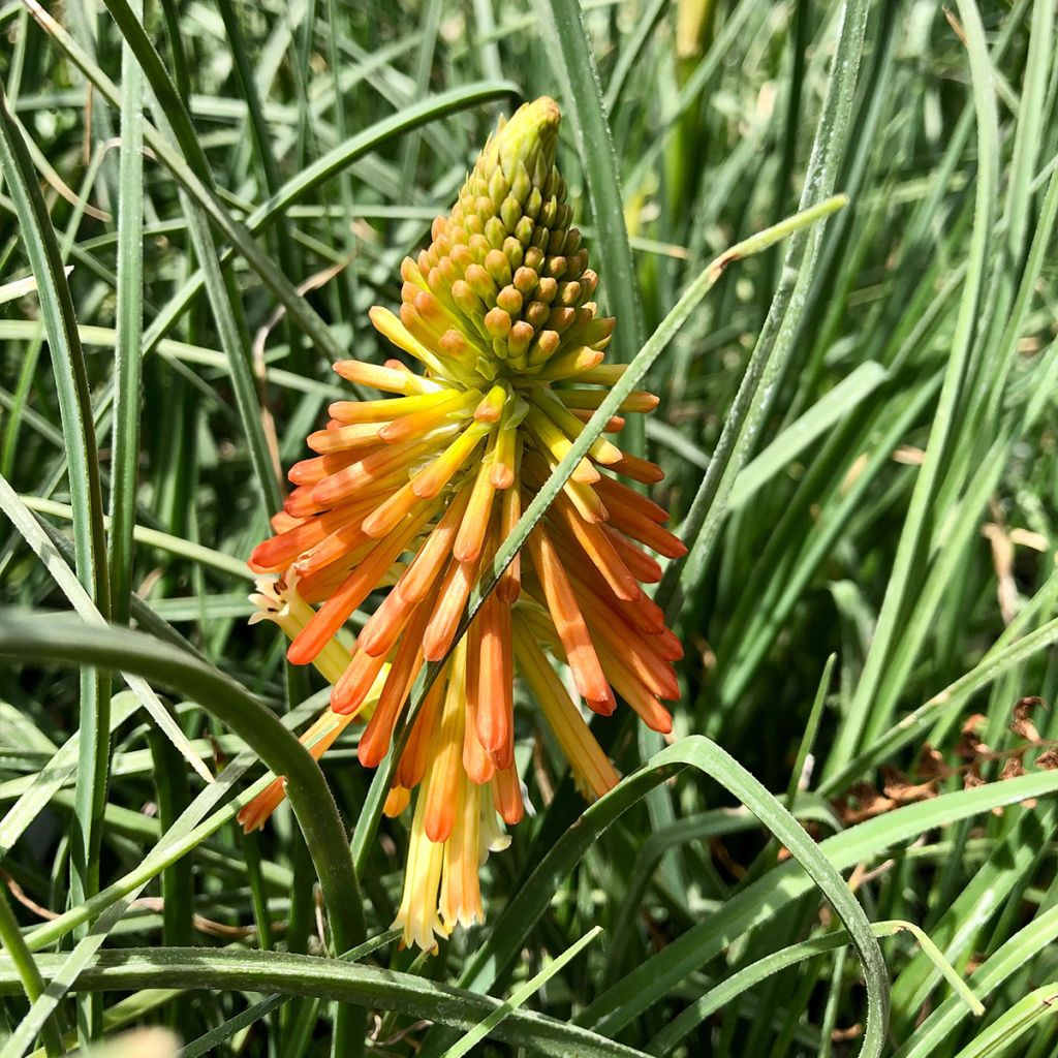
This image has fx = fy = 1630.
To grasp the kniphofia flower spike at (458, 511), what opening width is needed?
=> about 0.064 meters
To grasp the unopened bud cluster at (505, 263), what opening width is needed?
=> about 0.030 meters
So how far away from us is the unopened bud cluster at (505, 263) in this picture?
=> about 0.250 meters
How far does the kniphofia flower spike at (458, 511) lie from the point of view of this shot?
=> about 0.258 meters
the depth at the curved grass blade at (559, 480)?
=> about 0.221 meters
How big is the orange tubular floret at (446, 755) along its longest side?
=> about 0.031 meters
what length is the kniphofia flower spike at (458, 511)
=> about 0.133 meters
